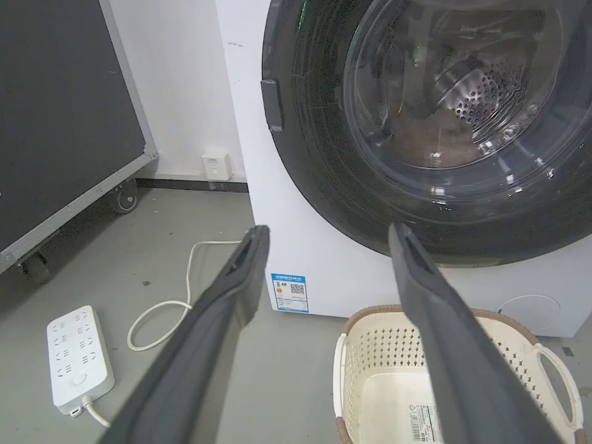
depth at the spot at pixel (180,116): 1112 mm.
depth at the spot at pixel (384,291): 563 mm.
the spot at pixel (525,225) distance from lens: 371 mm.
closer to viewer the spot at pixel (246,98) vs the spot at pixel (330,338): The spot at pixel (246,98).
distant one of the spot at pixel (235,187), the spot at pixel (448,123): The spot at pixel (235,187).
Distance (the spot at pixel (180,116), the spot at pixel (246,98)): 801 mm.
